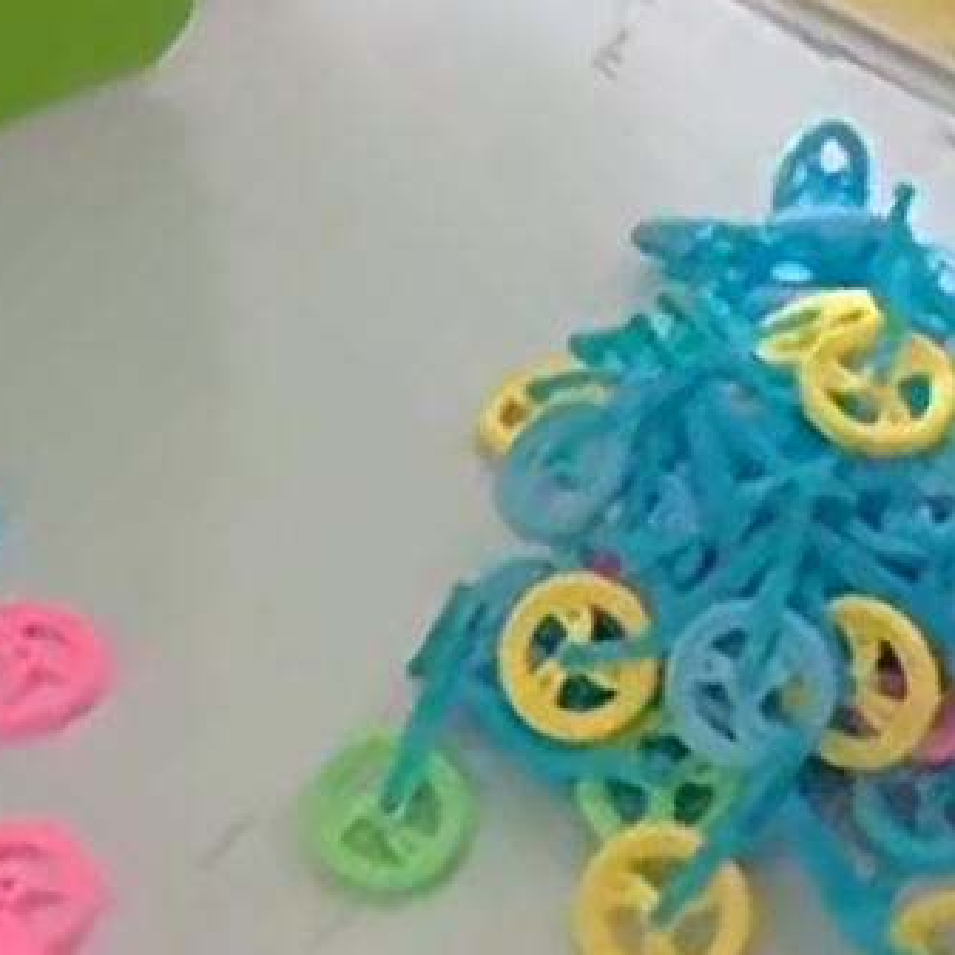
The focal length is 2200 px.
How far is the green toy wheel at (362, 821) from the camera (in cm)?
39.9
